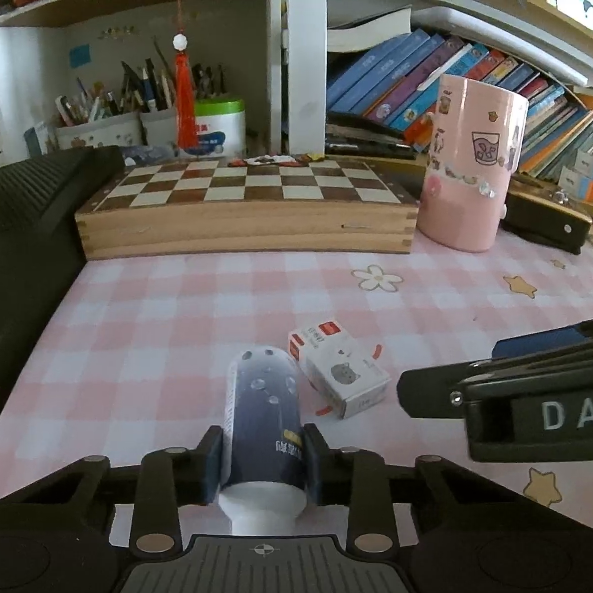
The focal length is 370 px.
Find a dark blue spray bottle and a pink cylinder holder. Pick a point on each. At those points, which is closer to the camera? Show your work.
Dark blue spray bottle: at (265, 409), depth ≈ 13.8 cm
Pink cylinder holder: at (469, 165), depth ≈ 26.1 cm
Depths: 13.8 < 26.1
Answer: dark blue spray bottle
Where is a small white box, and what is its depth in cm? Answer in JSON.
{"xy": [339, 374], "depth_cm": 18.1}
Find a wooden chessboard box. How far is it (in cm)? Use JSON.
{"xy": [250, 210], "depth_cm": 27.5}
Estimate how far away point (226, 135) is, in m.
0.42
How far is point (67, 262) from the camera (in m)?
0.28
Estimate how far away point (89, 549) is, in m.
0.06
